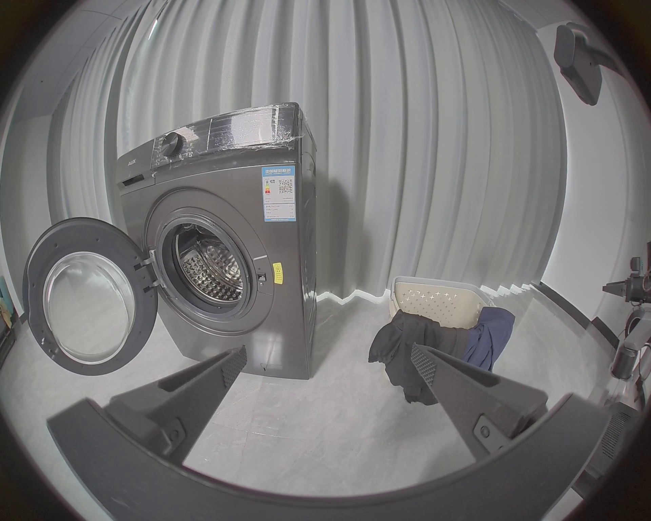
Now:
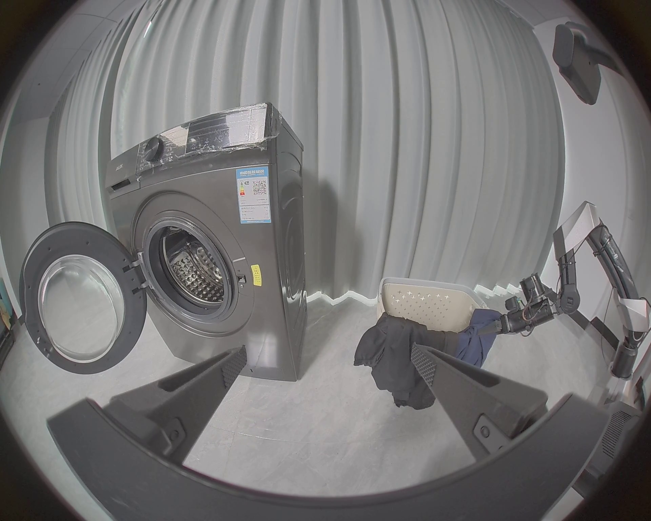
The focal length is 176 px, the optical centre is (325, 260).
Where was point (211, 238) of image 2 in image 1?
[231, 235]
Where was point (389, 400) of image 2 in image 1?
[400, 396]
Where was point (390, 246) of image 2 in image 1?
[397, 246]
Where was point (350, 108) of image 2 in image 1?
[360, 110]
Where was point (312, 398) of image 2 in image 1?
[324, 396]
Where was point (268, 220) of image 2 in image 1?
[293, 218]
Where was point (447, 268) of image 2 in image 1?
[453, 268]
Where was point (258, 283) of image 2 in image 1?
[279, 281]
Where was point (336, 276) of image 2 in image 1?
[345, 276]
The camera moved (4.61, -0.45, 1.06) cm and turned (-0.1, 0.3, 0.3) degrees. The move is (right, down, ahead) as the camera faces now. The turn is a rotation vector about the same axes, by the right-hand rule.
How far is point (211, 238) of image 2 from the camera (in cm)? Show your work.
In image 1: (231, 235)
Lens distortion: too large to triangulate
Estimated depth ≈ 36.9 cm
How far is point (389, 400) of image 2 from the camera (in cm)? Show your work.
In image 1: (400, 396)
Lens distortion: too large to triangulate
Estimated depth ≈ 51.8 cm
